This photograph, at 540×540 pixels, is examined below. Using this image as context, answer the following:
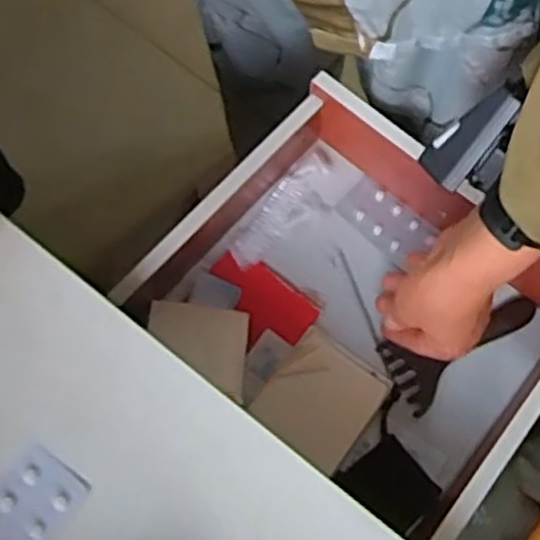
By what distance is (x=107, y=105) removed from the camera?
136.7cm

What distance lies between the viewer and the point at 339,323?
1.933ft

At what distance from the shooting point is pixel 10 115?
1.288m

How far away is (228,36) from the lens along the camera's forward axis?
0.720m

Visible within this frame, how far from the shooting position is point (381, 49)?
44.1cm

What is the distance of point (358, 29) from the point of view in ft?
1.411

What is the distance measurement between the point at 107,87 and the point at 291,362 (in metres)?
0.929

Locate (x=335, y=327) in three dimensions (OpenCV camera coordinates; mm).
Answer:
(51, 43, 587)

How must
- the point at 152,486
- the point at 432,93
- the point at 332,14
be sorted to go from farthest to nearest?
the point at 432,93 → the point at 152,486 → the point at 332,14

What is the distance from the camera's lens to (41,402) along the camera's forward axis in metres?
0.486

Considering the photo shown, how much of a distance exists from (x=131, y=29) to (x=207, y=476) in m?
1.047

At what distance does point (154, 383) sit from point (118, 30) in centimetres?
99.4

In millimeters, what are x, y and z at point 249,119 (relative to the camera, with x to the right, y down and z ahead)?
(-25, -193, 978)

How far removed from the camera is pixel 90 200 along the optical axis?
1.332 meters

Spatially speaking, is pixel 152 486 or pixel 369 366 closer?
pixel 152 486

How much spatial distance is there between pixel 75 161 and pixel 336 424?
3.016 ft

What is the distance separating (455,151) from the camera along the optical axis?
1.373 ft

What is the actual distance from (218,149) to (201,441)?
0.930 m

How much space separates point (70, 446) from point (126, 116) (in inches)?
39.00

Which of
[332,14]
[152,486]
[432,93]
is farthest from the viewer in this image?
[432,93]

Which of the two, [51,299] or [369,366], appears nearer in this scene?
[51,299]

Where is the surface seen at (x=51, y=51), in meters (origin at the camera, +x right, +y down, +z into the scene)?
(-0.359, -0.366, 1.304)

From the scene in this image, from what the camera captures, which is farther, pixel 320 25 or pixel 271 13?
pixel 271 13
